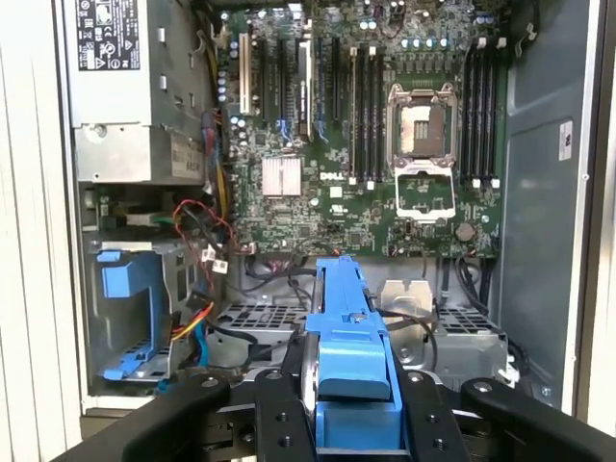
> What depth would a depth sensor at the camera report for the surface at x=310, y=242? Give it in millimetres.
459 millimeters
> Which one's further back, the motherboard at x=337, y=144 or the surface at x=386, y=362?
the motherboard at x=337, y=144
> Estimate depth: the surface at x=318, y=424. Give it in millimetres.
101 millimeters
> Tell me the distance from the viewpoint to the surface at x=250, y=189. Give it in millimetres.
456 millimeters
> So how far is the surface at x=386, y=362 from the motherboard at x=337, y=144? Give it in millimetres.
361 millimeters
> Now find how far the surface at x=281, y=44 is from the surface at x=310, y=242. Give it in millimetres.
229 millimeters
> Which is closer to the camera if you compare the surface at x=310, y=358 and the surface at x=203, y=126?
the surface at x=310, y=358
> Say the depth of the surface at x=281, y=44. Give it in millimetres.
431 millimeters
